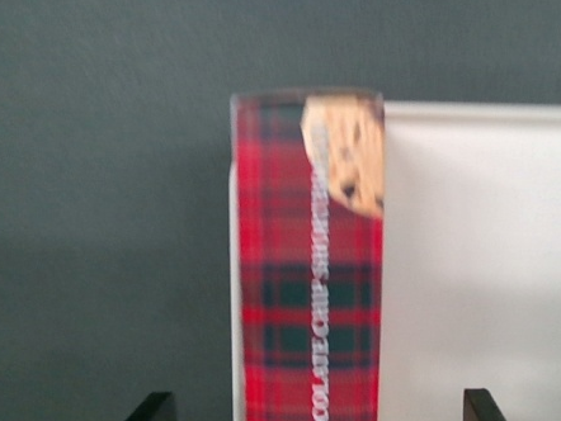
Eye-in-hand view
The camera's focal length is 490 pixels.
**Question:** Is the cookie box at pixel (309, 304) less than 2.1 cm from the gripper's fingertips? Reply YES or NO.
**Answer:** NO

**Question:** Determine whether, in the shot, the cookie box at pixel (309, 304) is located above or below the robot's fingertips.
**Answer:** above

